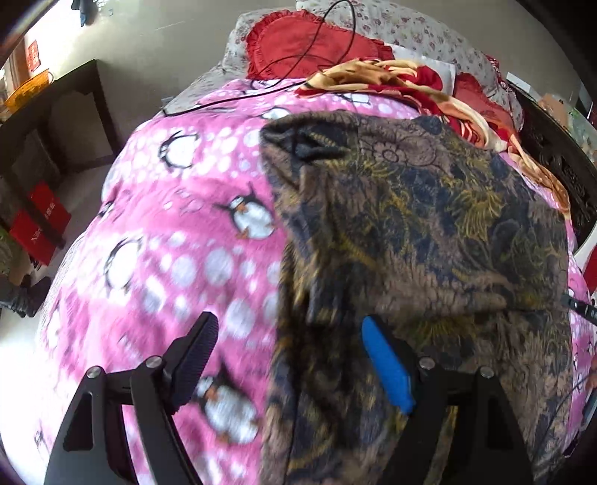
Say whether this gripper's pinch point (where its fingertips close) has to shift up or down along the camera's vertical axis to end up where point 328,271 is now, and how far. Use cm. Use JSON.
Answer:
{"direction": "up", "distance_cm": 2.5}

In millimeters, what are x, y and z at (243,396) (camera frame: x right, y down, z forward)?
(-28, 86, 118)

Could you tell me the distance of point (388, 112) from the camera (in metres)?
0.231

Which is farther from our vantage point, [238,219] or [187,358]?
[238,219]

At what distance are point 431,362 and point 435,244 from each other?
0.124 metres

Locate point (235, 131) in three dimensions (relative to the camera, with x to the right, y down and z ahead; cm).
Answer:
(-5.6, -12.9, 20.7)

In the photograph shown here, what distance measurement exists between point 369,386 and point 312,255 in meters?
0.094

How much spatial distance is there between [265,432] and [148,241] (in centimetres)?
15.5

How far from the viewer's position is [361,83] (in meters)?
0.233

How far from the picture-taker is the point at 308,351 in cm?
12.6

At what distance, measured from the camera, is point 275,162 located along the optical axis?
0.545 ft

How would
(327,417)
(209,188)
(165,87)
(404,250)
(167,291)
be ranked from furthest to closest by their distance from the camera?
(165,87)
(209,188)
(404,250)
(167,291)
(327,417)

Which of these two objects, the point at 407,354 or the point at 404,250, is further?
the point at 404,250

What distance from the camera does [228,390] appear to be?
11.8 cm

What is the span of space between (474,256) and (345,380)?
0.158 m

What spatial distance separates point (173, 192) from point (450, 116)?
40.0cm

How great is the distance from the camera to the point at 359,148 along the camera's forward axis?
17.6cm

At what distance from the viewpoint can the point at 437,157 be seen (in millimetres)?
174

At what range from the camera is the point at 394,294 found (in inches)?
5.74

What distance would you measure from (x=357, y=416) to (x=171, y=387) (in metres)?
0.112

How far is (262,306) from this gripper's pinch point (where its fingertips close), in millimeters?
23

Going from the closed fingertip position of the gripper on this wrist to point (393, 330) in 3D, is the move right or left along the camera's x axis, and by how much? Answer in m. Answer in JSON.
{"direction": "right", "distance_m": 0.073}

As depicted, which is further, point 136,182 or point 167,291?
point 136,182

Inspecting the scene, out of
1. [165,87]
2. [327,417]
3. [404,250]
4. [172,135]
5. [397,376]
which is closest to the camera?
[397,376]

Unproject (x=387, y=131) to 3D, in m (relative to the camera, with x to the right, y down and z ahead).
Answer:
(0.092, -0.117, 0.178)

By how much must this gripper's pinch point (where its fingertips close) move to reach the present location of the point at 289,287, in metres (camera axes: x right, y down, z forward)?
(0.000, -0.015, 0.008)

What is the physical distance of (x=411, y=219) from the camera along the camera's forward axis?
0.544 feet
